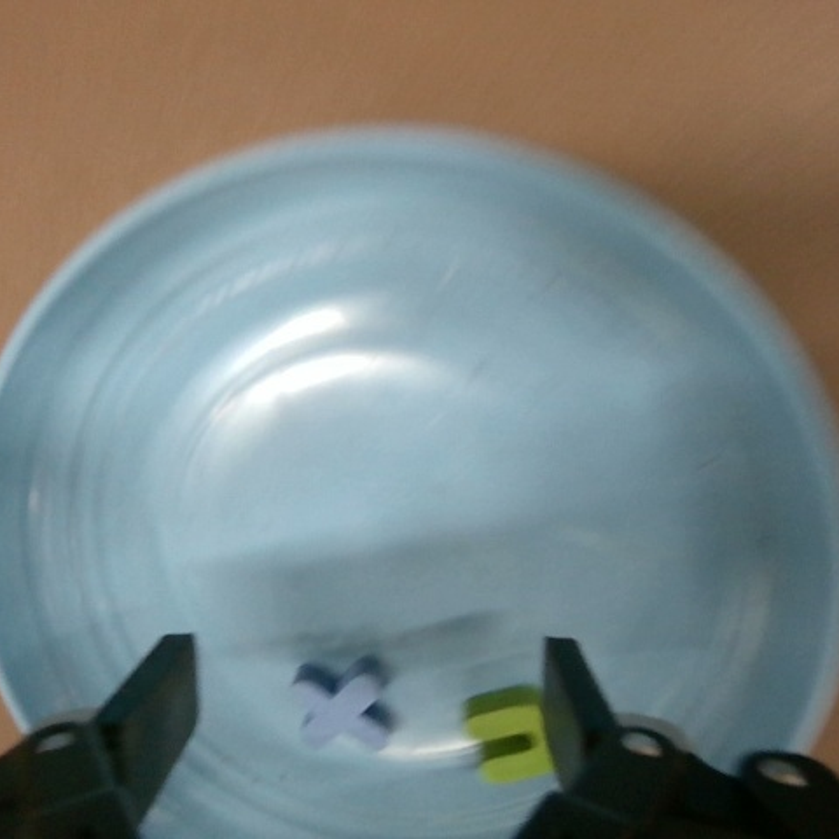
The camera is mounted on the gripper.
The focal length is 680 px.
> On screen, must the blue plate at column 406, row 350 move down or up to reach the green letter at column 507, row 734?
down
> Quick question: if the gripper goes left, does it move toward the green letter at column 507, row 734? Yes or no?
No.
